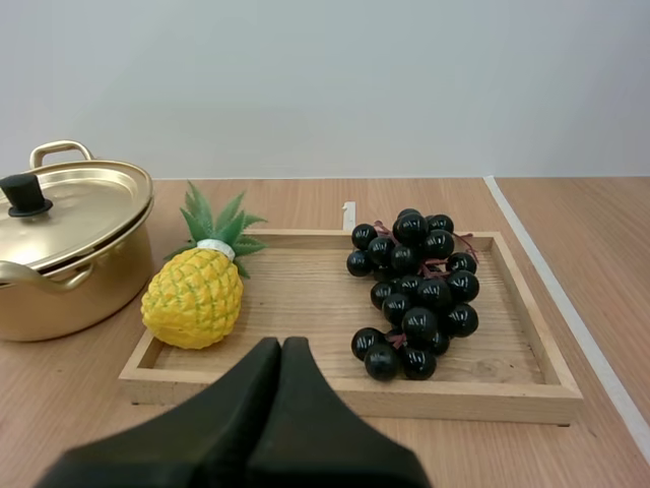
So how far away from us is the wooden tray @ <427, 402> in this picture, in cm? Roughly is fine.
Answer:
Around 22cm
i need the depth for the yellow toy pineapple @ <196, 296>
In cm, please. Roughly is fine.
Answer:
Around 23cm
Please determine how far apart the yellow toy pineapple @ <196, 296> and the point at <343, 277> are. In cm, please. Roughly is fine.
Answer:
Around 13cm
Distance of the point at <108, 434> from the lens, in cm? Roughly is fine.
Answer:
Around 23cm
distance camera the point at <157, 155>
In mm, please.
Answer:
Around 479mm
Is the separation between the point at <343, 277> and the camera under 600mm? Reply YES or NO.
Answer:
YES
